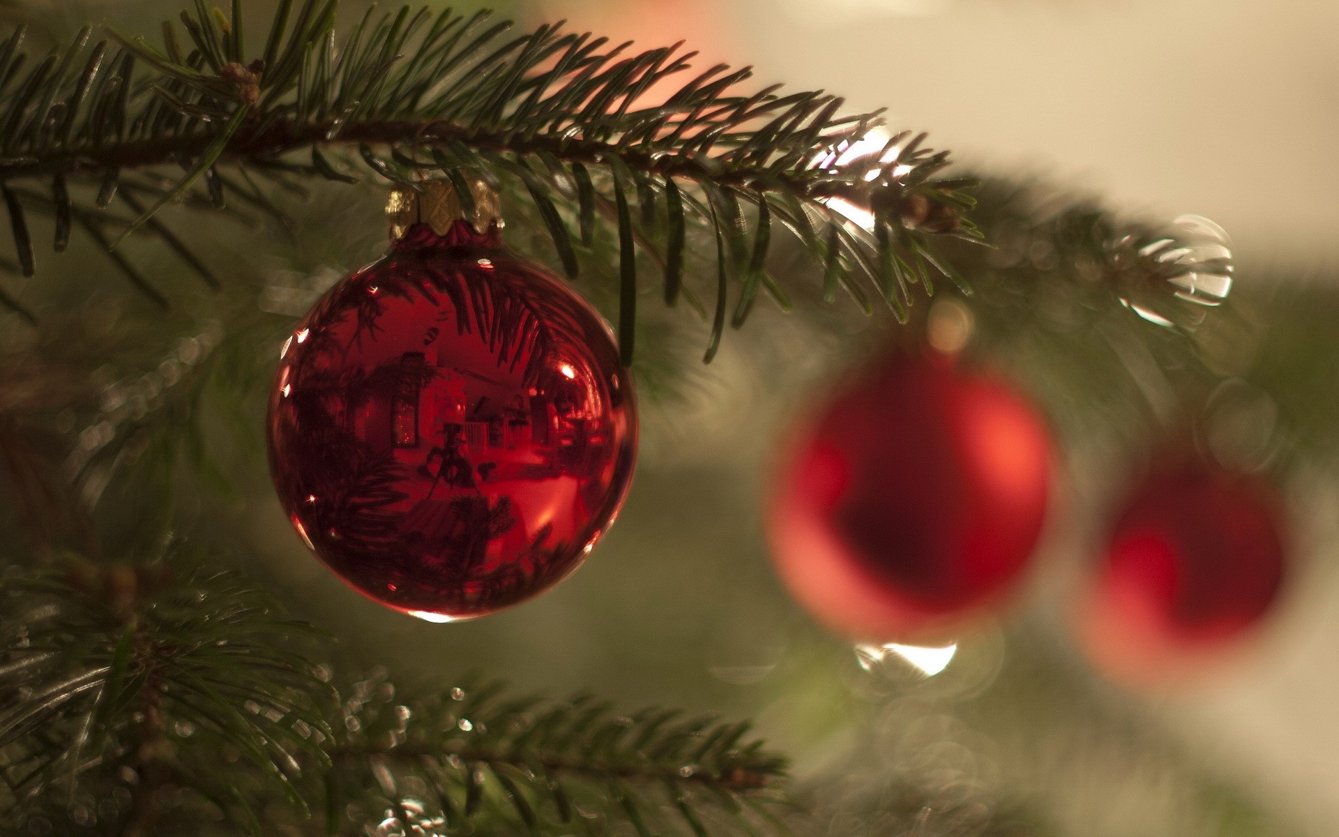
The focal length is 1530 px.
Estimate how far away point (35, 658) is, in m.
0.24
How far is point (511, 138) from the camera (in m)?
0.25
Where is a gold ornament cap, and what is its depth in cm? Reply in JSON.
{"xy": [442, 206], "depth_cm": 25.6}
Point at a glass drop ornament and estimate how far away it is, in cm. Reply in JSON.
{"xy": [452, 418], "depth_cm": 24.0}
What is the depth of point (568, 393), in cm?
24.5
